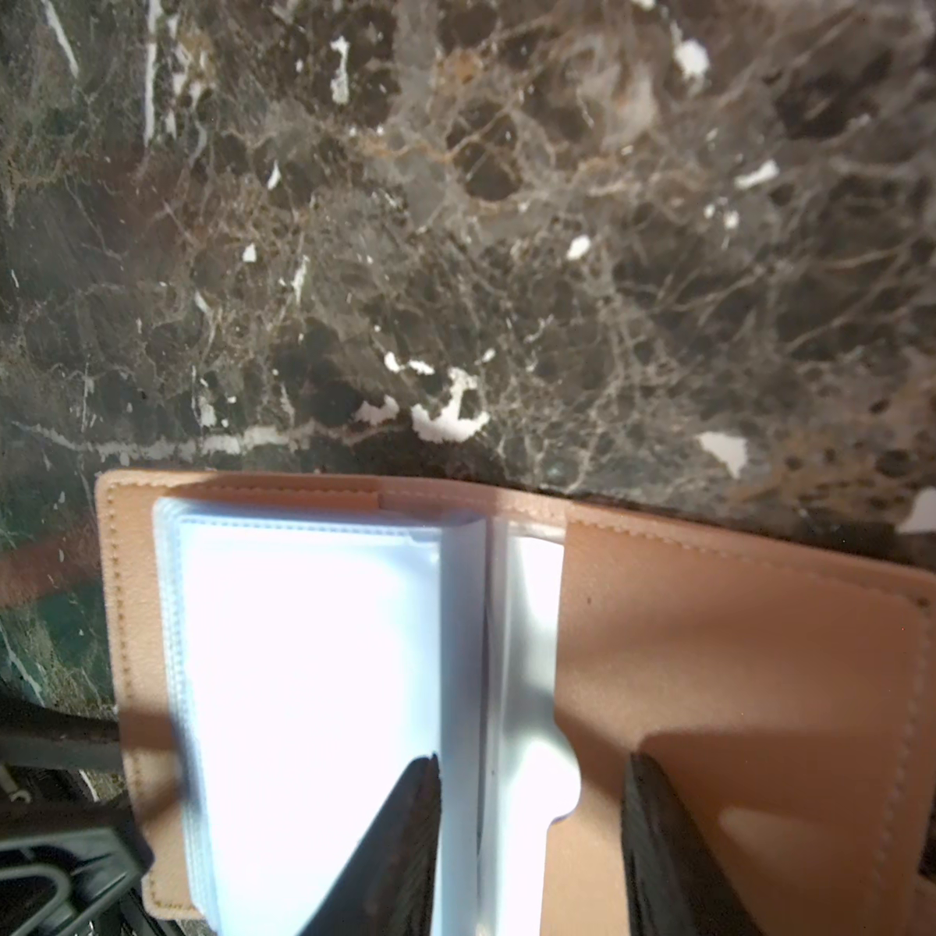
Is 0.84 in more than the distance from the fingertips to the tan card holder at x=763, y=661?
no

